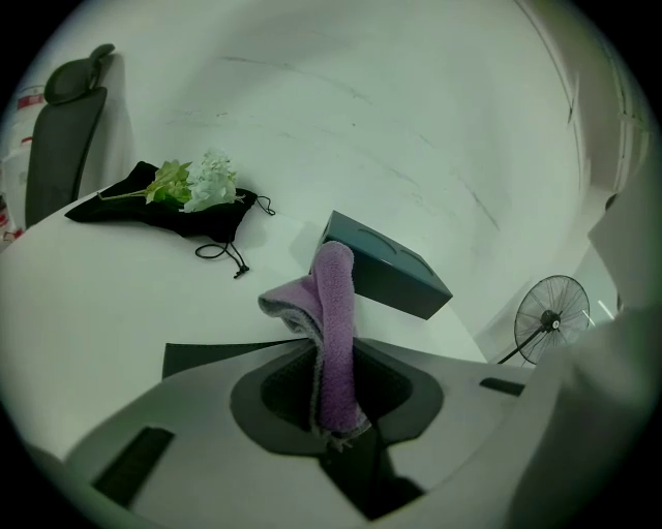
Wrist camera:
distance camera to the purple cloth @ column 333, row 309	9.8 centimetres.
distance camera to the surface at column 435, row 265	51.6 centimetres.
distance camera to the surface at column 431, row 152	30.1 centimetres.
distance camera to the surface at column 295, row 355	7.6 centimetres.
distance camera to the surface at column 277, row 149	27.6 centimetres.
distance camera to the surface at column 217, row 265	16.3 centimetres.
the surface at column 404, row 181 depth estimate	34.3 centimetres.
camera range to the surface at column 201, row 238	17.9 centimetres.
